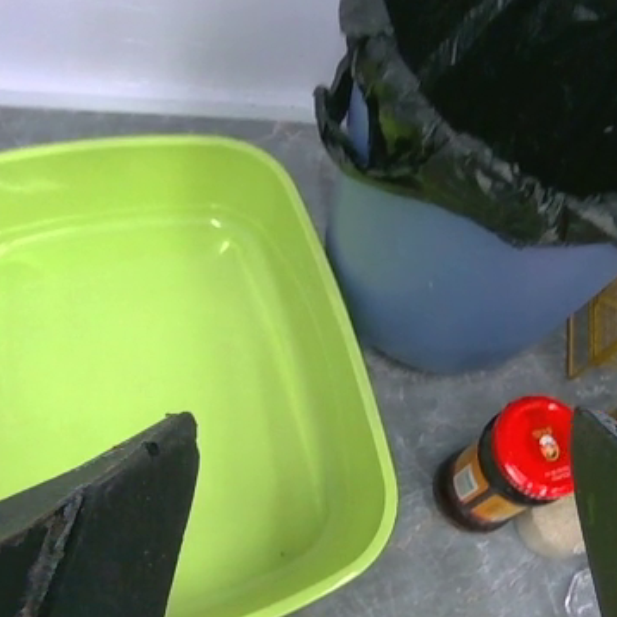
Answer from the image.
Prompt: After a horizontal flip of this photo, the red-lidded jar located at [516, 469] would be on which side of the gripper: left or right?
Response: Left.

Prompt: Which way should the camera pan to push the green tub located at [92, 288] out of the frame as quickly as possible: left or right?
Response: Right.

